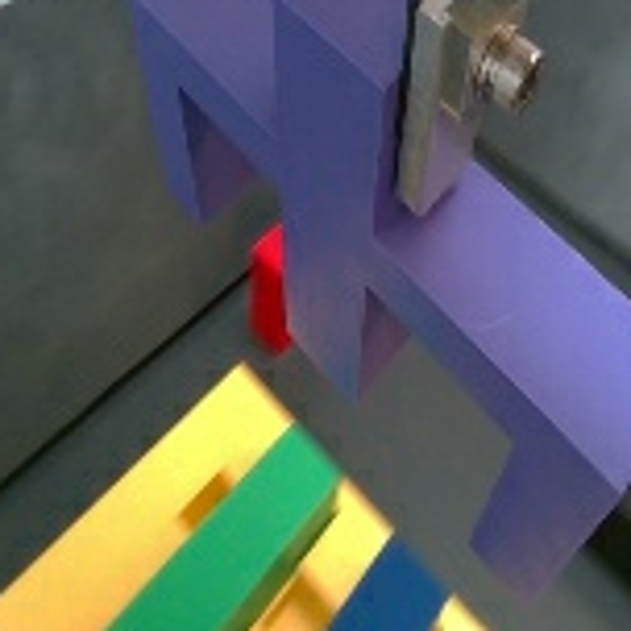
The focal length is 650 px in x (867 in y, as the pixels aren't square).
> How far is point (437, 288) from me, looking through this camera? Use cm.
Its depth is about 13.9 cm.
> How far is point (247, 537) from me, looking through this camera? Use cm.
Its depth is about 33.8 cm.
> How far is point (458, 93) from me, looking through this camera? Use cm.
Its depth is about 10.9 cm.
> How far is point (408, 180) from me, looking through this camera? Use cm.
Its depth is about 13.0 cm.
